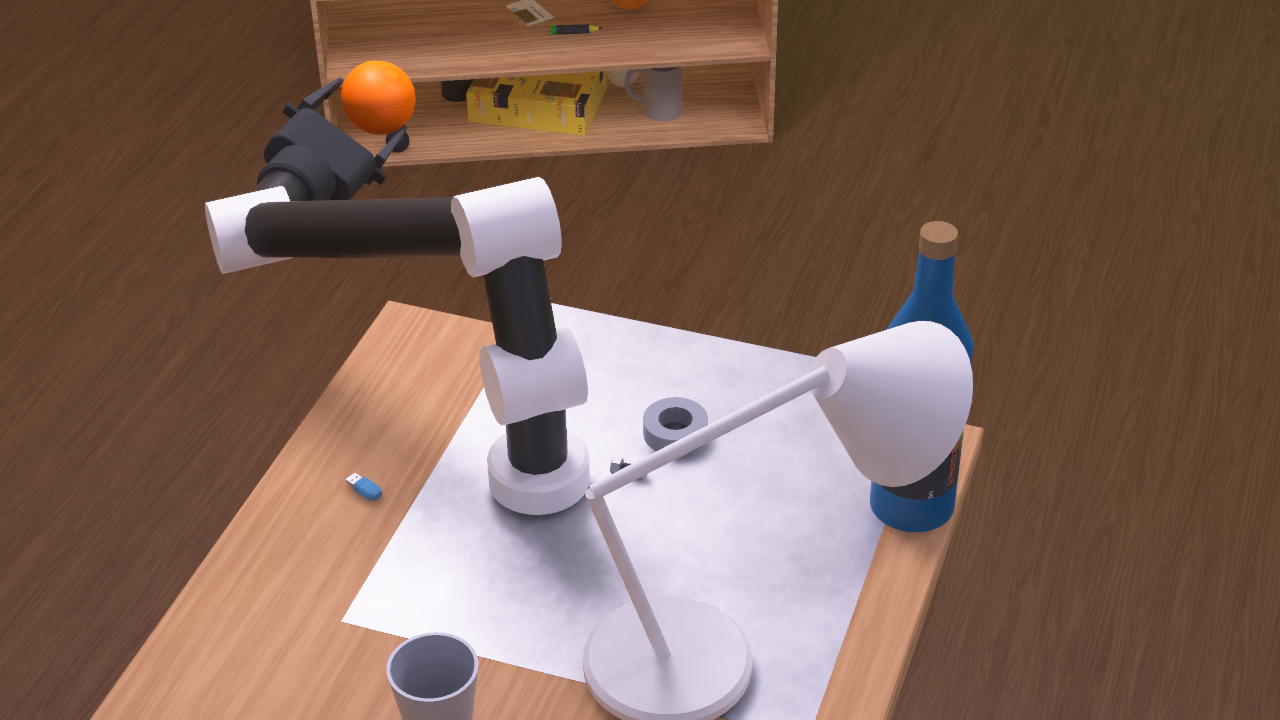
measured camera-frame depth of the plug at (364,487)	1.88 m
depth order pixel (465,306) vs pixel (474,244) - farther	Pixel (465,306)
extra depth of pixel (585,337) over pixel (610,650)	0.34 m
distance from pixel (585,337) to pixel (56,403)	1.45 m
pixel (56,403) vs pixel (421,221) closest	Pixel (421,221)
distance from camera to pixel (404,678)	1.65 m
